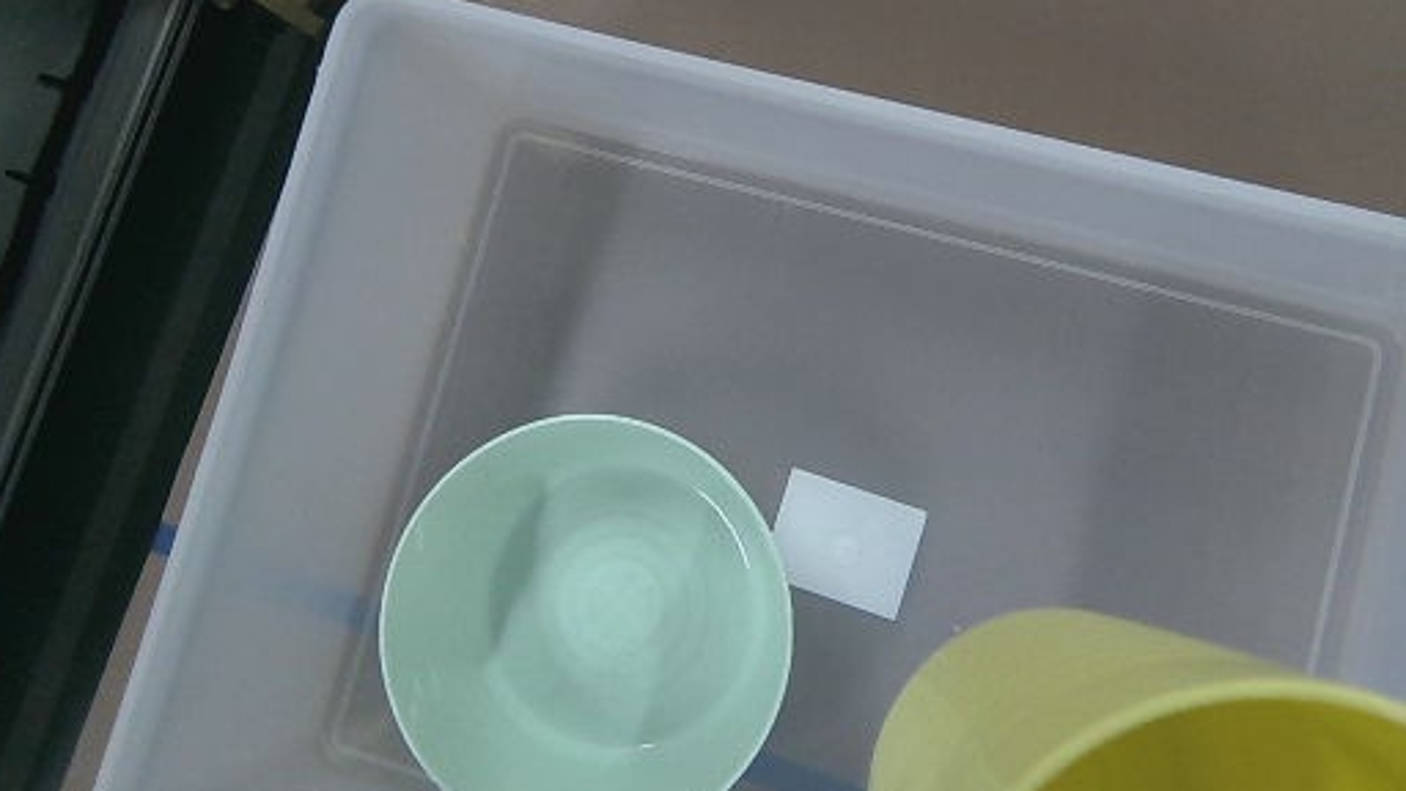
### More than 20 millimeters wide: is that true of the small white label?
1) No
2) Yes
2

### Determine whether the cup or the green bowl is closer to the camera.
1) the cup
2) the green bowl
1

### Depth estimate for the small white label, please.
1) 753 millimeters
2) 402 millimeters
2

